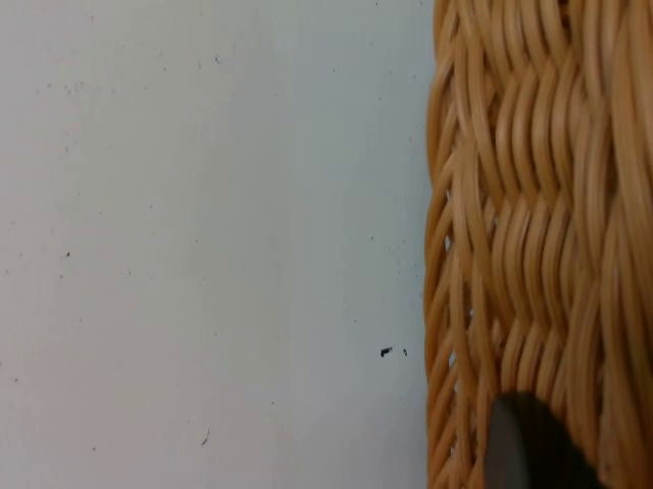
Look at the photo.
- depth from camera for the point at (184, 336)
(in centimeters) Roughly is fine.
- Around 23 cm.
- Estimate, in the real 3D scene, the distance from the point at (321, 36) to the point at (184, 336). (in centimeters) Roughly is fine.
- Around 14 cm, point to point.
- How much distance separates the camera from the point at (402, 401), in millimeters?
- Looks like 300 mm.
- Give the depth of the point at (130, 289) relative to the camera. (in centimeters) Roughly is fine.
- About 22 cm.
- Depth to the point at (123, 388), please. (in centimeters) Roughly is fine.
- The camera is 22 cm from the point at (123, 388).
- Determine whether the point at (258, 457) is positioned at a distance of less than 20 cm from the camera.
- nope
